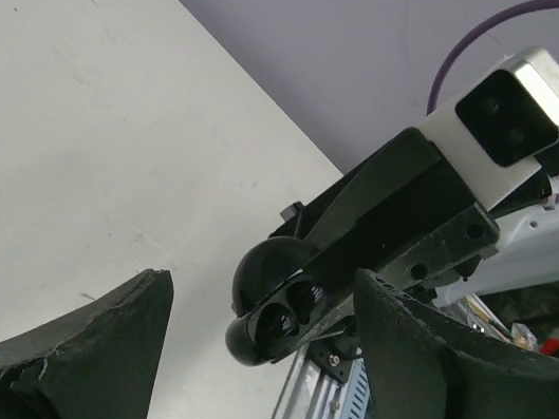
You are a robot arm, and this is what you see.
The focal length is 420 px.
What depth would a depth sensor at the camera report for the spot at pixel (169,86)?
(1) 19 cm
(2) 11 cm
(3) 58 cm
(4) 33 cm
(3)
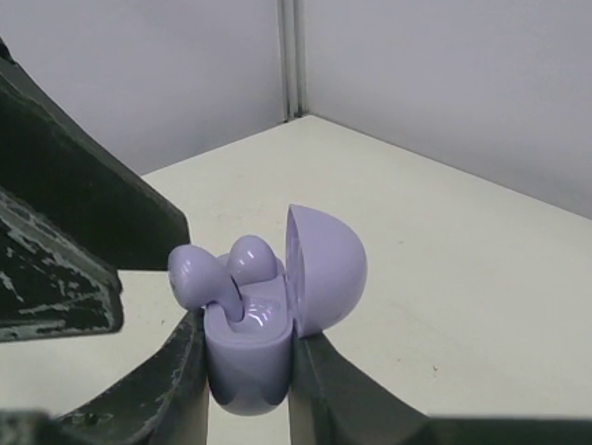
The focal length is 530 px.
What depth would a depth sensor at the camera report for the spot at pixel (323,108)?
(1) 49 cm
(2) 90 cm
(2)
